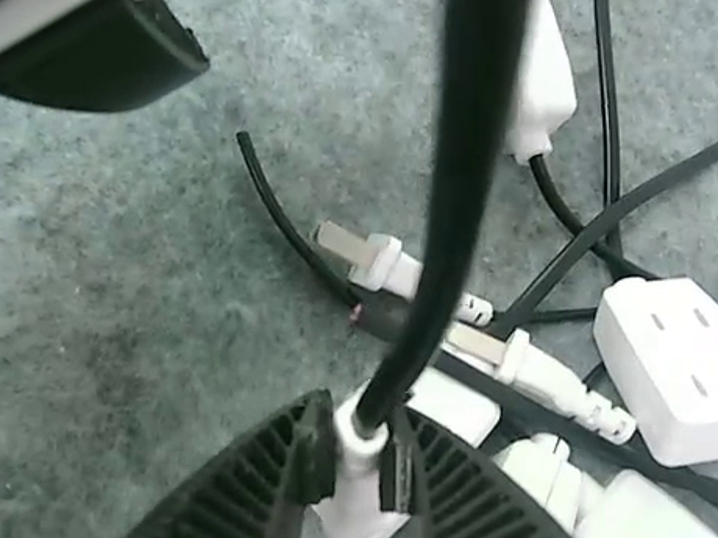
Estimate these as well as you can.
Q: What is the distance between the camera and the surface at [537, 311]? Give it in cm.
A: About 20.6 centimeters from the camera.
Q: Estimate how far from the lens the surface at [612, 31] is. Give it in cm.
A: Estimated at 24.8 centimeters.
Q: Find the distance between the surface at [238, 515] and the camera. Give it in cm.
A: Roughly 9.6 centimeters from the viewpoint.
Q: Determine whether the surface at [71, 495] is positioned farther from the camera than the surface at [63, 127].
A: No.
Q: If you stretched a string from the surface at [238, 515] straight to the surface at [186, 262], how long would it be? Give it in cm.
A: About 10.7 centimeters.
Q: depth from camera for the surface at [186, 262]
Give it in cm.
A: Its depth is about 19.3 centimeters.
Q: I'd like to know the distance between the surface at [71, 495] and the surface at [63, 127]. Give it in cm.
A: Around 9.8 centimeters.
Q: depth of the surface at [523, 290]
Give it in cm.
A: Looks like 20.7 centimeters.
